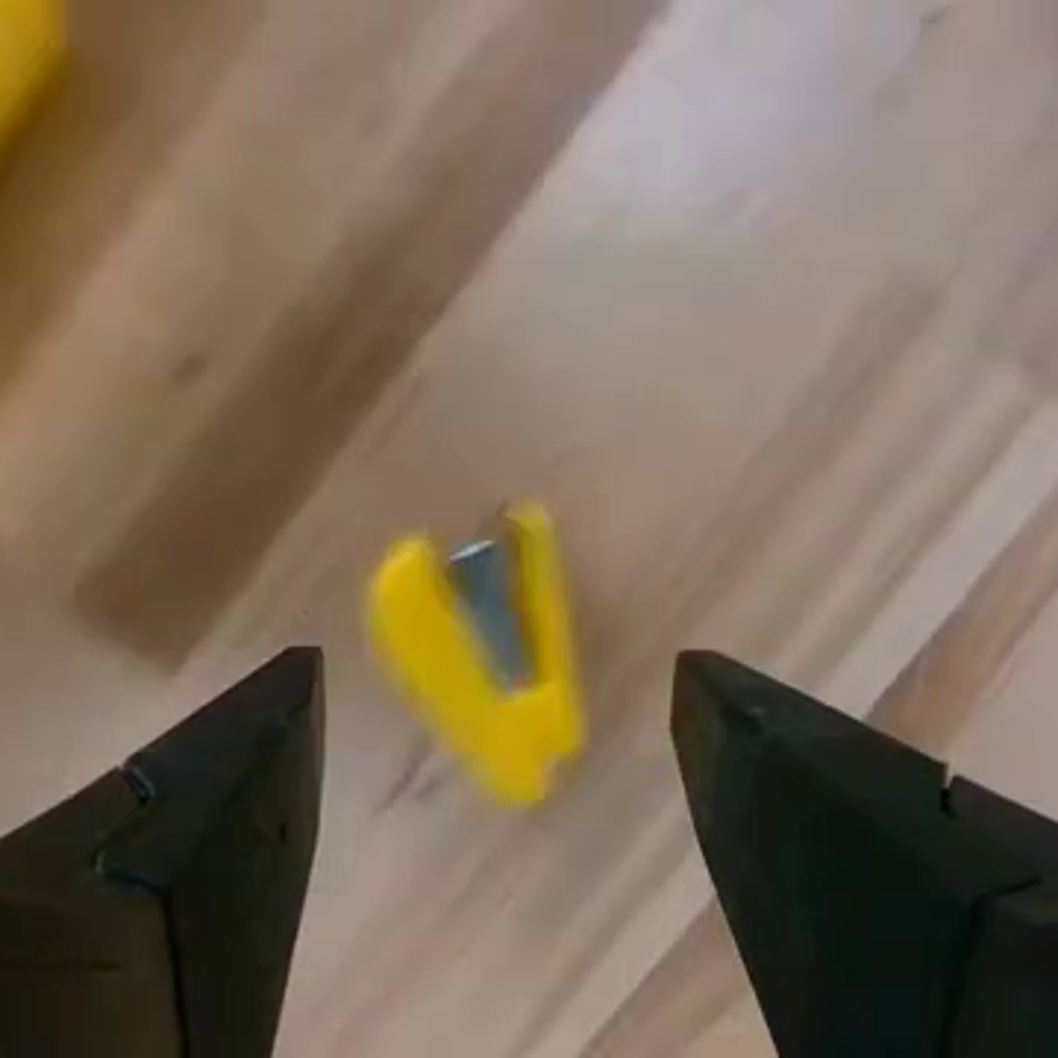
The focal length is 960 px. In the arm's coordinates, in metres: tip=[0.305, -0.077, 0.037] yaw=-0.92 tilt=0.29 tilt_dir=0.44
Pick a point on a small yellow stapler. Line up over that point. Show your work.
Small yellow stapler: at (480, 648)
Spot straight below the gripper: (467, 653)
Error right in the image ≈ 0.002 m
Error up in the image ≈ 0.001 m
Image right, in the arm's axes = (cos(yaw), sin(yaw)) = (cos(-0.92), sin(-0.92)) = (0.606, -0.796)
Image up, in the arm's axes = (-sin(yaw), cos(yaw)) = (0.796, 0.606)
Move = error right × image right + error up × image up = 0.002 × (0.606, -0.796) + 0.001 × (0.796, 0.606) = (0.002, -0.001) m
New position = tip + move = (0.305, -0.077) + (0.002, -0.001) = (0.307, -0.078) m
Distance to move = √(0.002² + (-0.001)²) = 0.002 m
Already lined up (within 0.02 m)? 0.002 < 0.02, so yes
